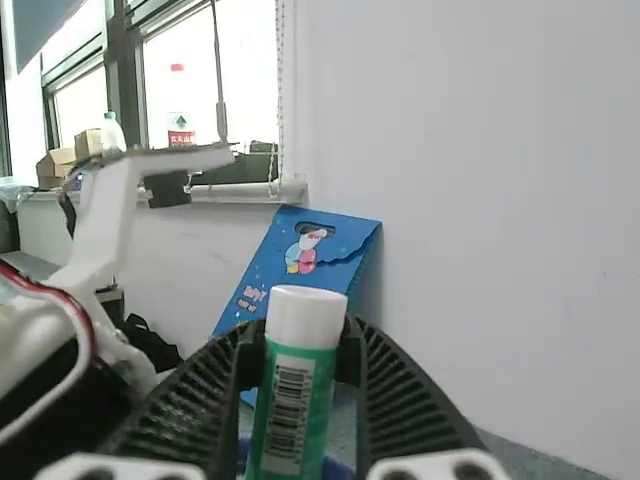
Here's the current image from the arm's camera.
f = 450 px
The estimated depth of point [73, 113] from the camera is 185.7 centimeters.
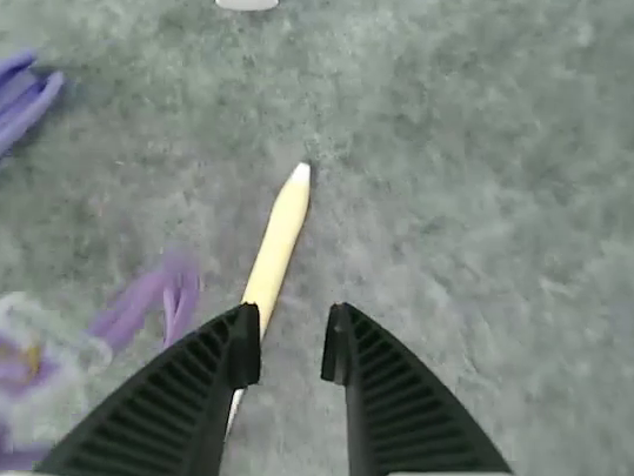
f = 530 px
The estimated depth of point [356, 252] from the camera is 18.8 centimeters.
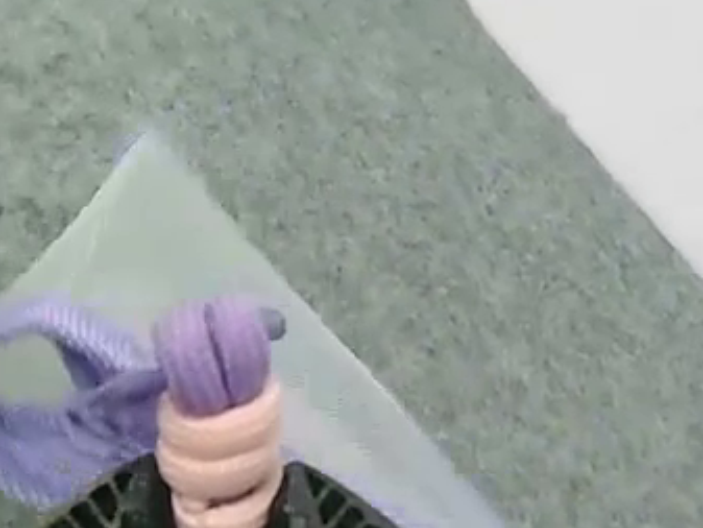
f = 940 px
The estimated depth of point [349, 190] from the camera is 42.3 centimeters.
